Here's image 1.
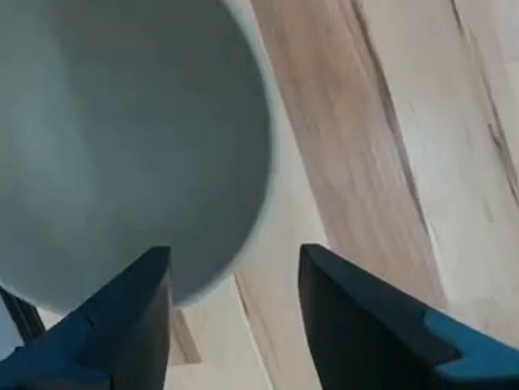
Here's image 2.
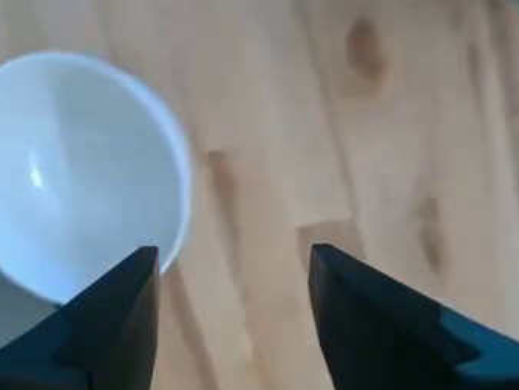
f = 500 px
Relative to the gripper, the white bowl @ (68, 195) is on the left.
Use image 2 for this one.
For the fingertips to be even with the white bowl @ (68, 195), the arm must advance 22.3cm.
